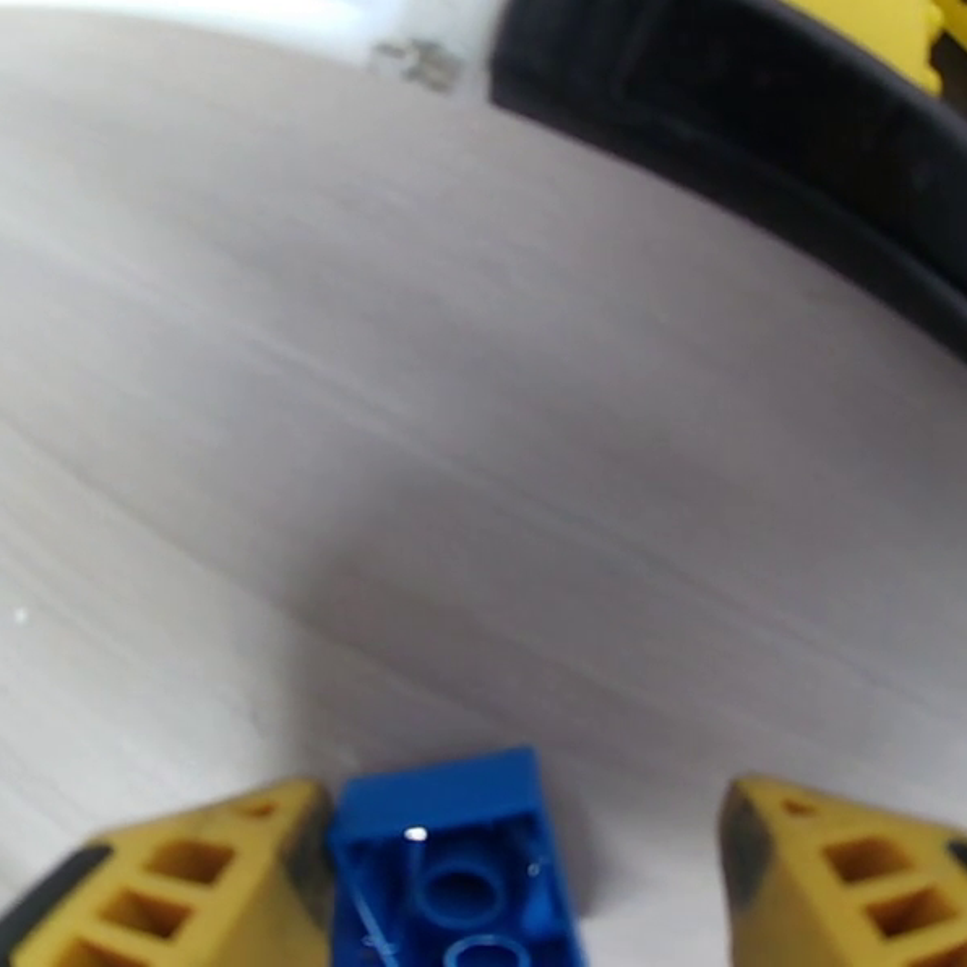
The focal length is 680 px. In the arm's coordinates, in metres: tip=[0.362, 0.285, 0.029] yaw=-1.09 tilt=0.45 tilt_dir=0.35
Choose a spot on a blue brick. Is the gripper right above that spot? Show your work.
Blue brick: pixel (453, 865)
Where the gripper would land: (550, 812)
Error right in the image ≈ -0.014 m
Error up in the image ≈ -0.007 m
Image right, in the arm's axes = (cos(yaw), sin(yaw)) = (cos(-1.09), sin(-1.09)) = (0.462, -0.887)
Image up, in the arm's axes = (-sin(yaw), cos(yaw)) = (0.887, 0.462)
Move = error right · image right + error up · image up = -0.014 · (0.462, -0.887) + (-0.007) · (0.887, 0.462) = (-0.013, 0.009) m
New position = tip + move = (0.362, 0.285) + (-0.013, 0.009) = (0.349, 0.294) m
Length of the move = √((-0.013)² + 0.009²) = 0.016 m
Lined up (within 0.02 m)? 0.016 < 0.02, so yes
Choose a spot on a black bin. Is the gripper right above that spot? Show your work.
Black bin: pixel (867, 158)
Where the gripper would land: (550, 812)
Error right in the image ≈ 0.036 m
Error up in the image ≈ 0.087 m
Image right, in the arm's axes = (cos(yaw), sin(yaw)) = (cos(-1.09), sin(-1.09)) = (0.462, -0.887)
Image up, in the arm's axes = (-sin(yaw), cos(yaw)) = (0.887, 0.462)
Move = error right · image right + error up · image up = 0.036 · (0.462, -0.887) + 0.087 · (0.887, 0.462) = (0.094, 0.008) m
New position = tip + move = (0.362, 0.285) + (0.094, 0.008) = (0.456, 0.293) m
Length of the move = √(0.094² + 0.008²) = 0.094 m
Lined up (within 0.02 m)? 0.094 ≥ 0.02, so no
